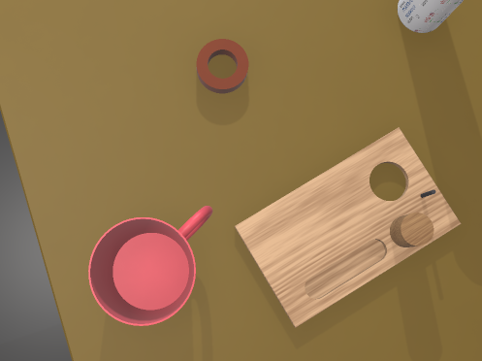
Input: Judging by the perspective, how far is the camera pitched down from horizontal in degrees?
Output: 82°
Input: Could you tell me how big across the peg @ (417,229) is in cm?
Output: 3.3 centimetres
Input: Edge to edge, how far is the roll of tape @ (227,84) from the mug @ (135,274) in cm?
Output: 13.4 centimetres
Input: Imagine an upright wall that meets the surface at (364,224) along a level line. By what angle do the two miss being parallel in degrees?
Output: 90°
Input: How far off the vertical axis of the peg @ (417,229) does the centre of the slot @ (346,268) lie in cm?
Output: 7.4 centimetres
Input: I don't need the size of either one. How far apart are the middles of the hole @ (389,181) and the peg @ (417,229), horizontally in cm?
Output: 5.5 centimetres
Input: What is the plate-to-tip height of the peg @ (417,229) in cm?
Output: 4.5 centimetres
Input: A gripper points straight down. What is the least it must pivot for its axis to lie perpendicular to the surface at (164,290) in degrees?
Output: 0°
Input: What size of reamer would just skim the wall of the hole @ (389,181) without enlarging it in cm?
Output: 4.2 centimetres
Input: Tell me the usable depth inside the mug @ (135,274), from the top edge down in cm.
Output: 11.4 centimetres
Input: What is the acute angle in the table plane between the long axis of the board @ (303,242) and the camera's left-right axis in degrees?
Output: 31°
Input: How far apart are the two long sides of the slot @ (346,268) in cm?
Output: 2.3 centimetres
